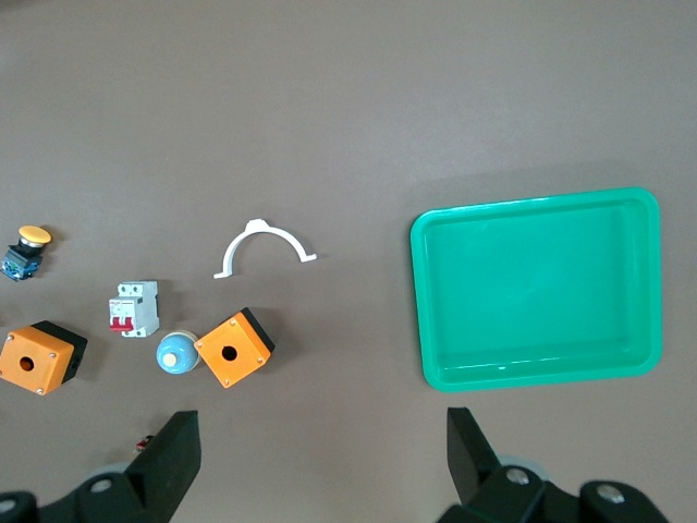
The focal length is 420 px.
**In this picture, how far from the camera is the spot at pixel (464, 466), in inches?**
About 4.9 in from the camera.

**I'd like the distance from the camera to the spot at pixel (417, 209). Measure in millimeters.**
That's 600 mm.

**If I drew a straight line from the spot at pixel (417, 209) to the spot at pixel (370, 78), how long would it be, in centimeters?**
About 19.1 cm apart.

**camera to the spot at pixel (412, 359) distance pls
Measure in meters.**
I'd say 0.630 m.

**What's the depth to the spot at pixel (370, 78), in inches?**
Close to 22.7 in.

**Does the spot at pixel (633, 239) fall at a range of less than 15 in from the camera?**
No.

